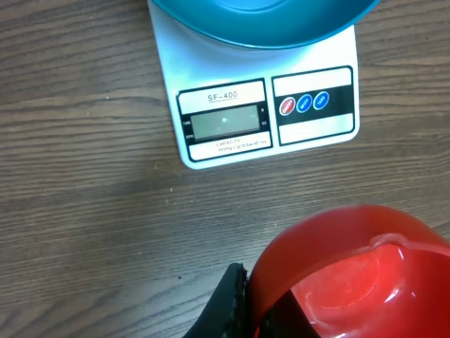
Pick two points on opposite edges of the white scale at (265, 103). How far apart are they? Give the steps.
True size ≈ 15.0 cm
Edge pixels: (166, 86), (355, 50)
Apparent size = sqrt((355 - 166)^2 + (86 - 50)^2) = 192 px
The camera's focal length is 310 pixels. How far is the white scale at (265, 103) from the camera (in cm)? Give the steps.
Distance = focal length * true size / apparent size = 310 * 15.0 / 192 = 24.2 cm
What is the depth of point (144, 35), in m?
0.235
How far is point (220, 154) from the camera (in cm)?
24.6
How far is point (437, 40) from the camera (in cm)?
28.1
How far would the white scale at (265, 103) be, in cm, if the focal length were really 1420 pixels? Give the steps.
Distance = focal length * true size / apparent size = 1420 * 15.0 / 192 = 110.9 cm
